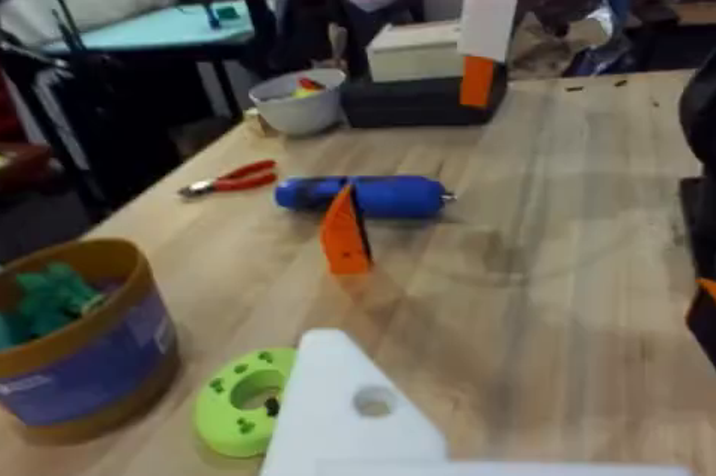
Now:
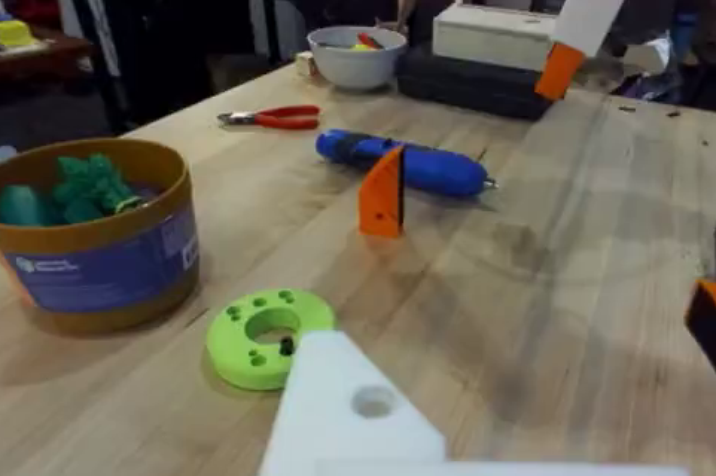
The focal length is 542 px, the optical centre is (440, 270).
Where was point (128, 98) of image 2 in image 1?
[101, 188]
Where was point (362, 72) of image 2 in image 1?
[309, 115]
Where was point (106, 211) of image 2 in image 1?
[74, 315]
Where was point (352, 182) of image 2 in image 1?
[316, 226]
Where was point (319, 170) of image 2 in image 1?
[283, 222]
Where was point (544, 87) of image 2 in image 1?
[465, 97]
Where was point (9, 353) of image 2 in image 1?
[9, 475]
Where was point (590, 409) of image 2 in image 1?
[582, 400]
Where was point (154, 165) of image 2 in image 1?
[110, 261]
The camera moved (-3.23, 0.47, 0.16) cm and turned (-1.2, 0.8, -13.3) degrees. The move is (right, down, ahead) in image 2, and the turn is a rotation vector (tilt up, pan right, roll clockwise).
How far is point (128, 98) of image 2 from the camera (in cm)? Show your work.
Match in image 1: (101, 188)
Lens distortion: small
Without the rotation = (101, 188) rotated by (1.2, -0.8, 13.3) degrees = (119, 98)
Shift in x = 119 - 128 = -9 px, too small to triangulate
Depth ≈ 242.6 cm
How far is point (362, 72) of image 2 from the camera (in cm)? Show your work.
Match in image 1: (309, 115)
Lens distortion: small
Without the rotation = (309, 115) rotated by (1.2, -0.8, 13.3) degrees = (341, 75)
Shift in x = 341 - 362 = -21 px
Pixels from centre = 341 - 440 = -99 px
Depth = (focal length * move right - pixels from centre * move ahead) / shift = (542 * (-3.23) - (-99) * 0.16) / (-21) = (-1750.66 - (-15.84)) / (-21) = -1734.82 / (-21) = 82.6 cm
